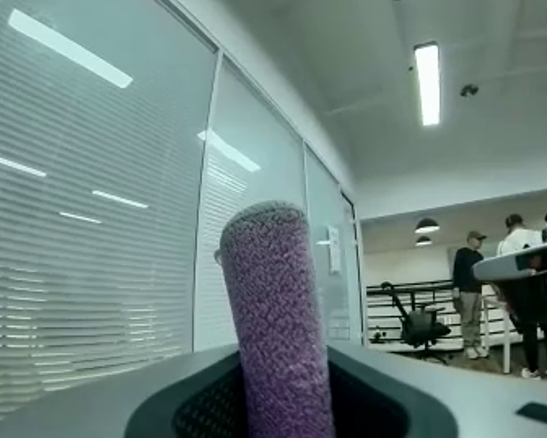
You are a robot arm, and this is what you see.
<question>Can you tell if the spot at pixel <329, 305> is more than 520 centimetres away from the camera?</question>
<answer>No</answer>
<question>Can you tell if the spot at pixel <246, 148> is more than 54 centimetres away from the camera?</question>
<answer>Yes</answer>
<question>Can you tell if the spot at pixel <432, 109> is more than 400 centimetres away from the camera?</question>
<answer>No</answer>
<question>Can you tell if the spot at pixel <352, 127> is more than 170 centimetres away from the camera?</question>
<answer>Yes</answer>
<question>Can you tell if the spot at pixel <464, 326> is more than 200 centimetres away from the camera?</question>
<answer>Yes</answer>
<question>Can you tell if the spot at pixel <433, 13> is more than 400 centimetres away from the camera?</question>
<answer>No</answer>
